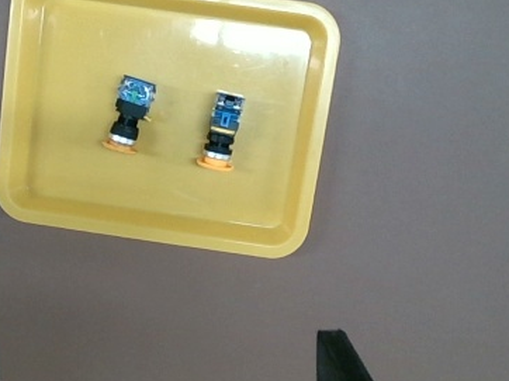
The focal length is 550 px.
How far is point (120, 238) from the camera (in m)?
0.601
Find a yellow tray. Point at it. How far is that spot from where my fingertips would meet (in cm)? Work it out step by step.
Where the fingertips would meet: pixel (157, 340), depth: about 16.4 cm
Yellow tray: pixel (85, 31), depth: about 57.6 cm
Ahead = object depth - fingertip depth = 57.6 - 16.4 = 41.2 cm
Right of the fingertips: about -10.3 cm
Down from the fingertips: about -17.7 cm
Straight-line distance = sqrt(ahead^2 + right^2 + down^2) = sqrt(41.2^2 + (-10.3)^2 + (-17.7)^2) = 46.0 cm
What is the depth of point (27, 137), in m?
0.588
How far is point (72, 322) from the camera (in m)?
0.616
